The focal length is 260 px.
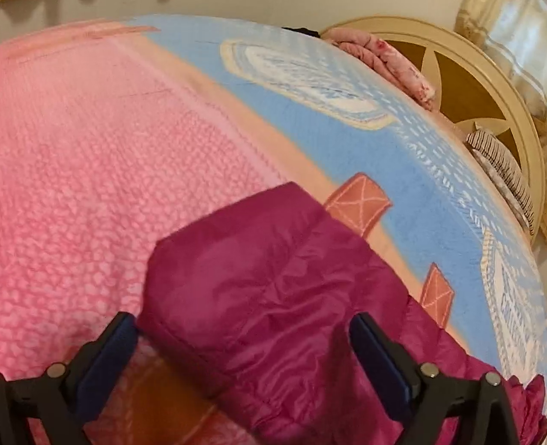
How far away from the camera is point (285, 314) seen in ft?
0.362

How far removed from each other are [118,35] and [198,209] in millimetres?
377

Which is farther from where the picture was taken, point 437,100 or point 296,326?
point 437,100

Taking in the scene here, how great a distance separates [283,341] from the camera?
0.103 metres

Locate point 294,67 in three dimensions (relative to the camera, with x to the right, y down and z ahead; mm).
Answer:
(46, -285, 418)

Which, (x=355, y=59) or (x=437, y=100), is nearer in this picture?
(x=355, y=59)

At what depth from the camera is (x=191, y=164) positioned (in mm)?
163

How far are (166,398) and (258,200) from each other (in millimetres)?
110

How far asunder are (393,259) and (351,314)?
96 mm

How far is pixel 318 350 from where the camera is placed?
10.8 centimetres

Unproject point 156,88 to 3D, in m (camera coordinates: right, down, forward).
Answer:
(-0.107, -0.130, 0.208)

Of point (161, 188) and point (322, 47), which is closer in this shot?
point (161, 188)

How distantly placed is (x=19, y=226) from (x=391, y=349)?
180 mm

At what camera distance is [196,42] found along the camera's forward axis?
340 millimetres

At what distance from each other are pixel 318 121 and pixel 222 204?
0.191m

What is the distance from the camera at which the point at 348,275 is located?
0.443 feet

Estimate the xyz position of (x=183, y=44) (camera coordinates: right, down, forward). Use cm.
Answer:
(-12.9, -28.1, 31.9)

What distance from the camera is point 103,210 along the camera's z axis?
11.6 centimetres

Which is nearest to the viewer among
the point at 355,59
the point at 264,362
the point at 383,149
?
the point at 264,362

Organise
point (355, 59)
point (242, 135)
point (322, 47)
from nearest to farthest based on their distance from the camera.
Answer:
point (242, 135), point (322, 47), point (355, 59)

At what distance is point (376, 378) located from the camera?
8.0cm

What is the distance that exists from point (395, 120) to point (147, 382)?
57.1cm

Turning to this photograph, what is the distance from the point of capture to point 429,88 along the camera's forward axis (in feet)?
2.890
